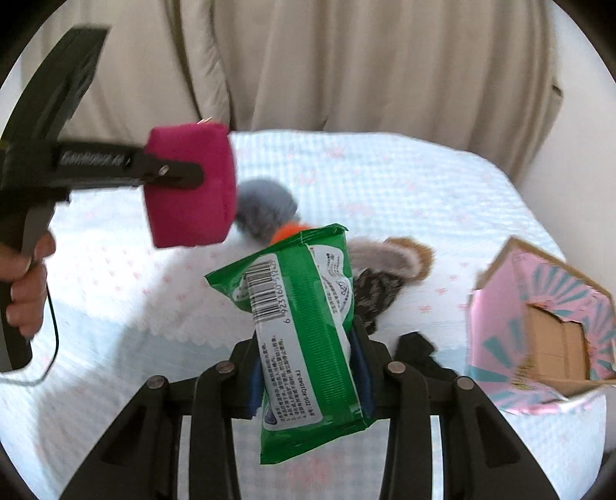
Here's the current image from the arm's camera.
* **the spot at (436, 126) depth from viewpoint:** 55.3 centimetres
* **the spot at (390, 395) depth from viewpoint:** 6.2 centimetres
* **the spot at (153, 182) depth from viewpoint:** 12.5 centimetres
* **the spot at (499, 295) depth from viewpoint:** 19.3 centimetres
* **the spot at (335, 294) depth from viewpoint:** 8.9 centimetres
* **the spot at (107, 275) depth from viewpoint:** 26.9 centimetres
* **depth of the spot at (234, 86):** 53.1 centimetres
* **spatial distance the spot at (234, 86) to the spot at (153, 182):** 63.0 centimetres
